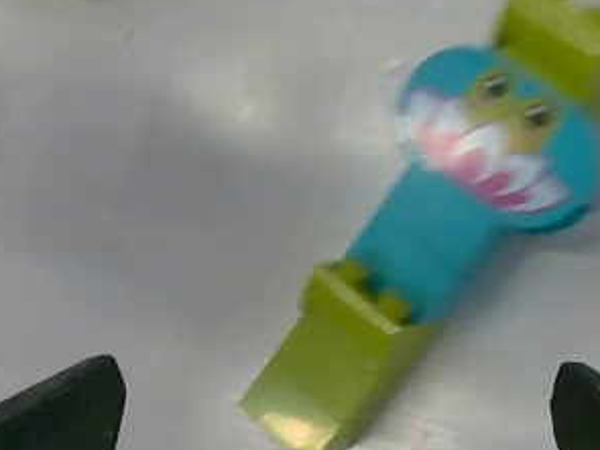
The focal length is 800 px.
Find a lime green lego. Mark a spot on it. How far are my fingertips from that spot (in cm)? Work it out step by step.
Where the fingertips would meet: at (332, 379), depth ≈ 14.9 cm
Lime green lego: at (570, 41), depth ≈ 21.1 cm
Forward = object depth − fingertip depth = 21.1 − 14.9 = 6.2 cm
Right of the fingertips ≈ 6.1 cm
Down from the fingertips ≈ -8.2 cm
Straight-line distance = √(forward² + right² + down²) = √(6.2² + 6.1² + (-8.2)²) = 12.0 cm
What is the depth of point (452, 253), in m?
0.231
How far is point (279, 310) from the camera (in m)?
0.283
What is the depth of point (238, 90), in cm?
29.0
